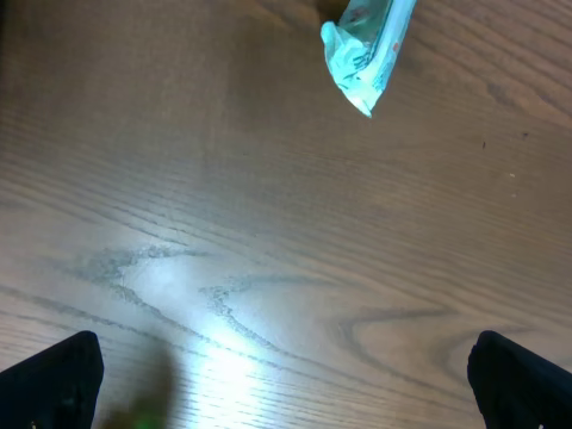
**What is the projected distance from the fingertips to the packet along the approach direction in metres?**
Approximately 0.222 m.

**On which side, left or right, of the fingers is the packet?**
The packet? right.

